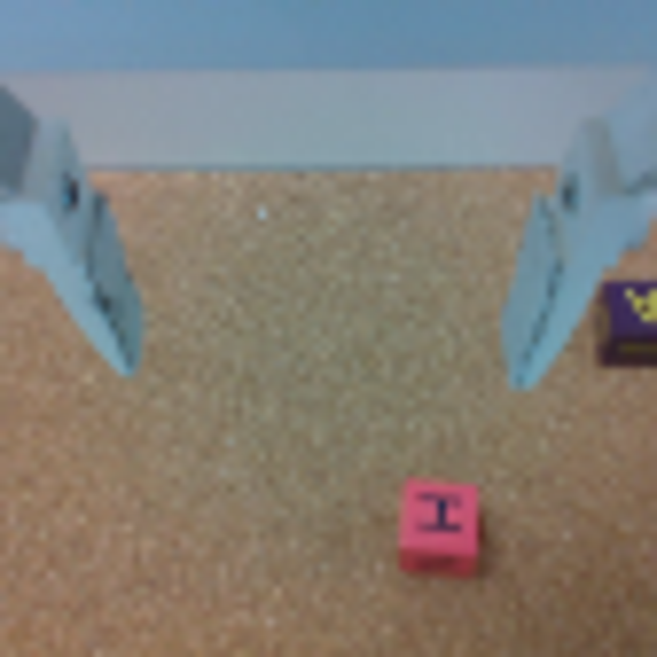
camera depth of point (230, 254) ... 517 mm
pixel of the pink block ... (441, 512)
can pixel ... No can in this image
